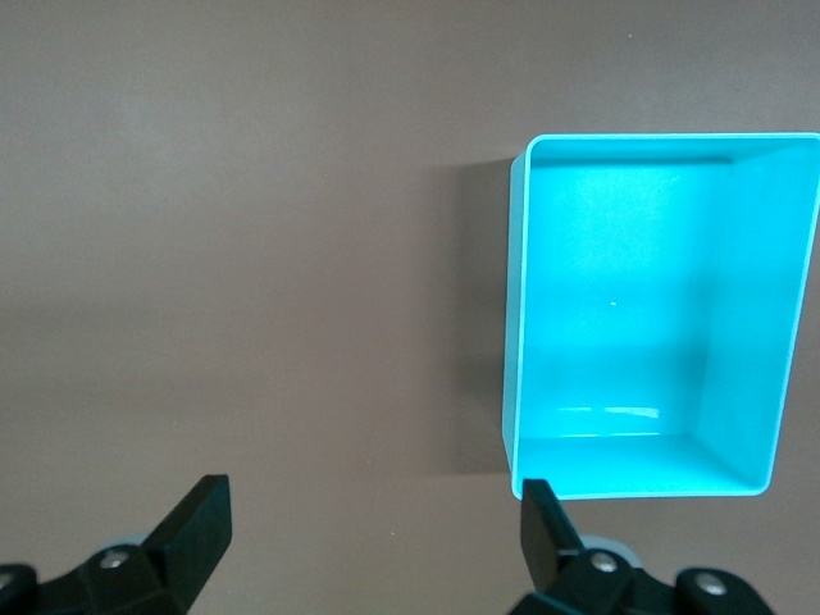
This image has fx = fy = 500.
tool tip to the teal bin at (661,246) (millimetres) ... 448
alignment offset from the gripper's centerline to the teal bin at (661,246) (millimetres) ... right 268 and up 84
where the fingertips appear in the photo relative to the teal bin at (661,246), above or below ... below
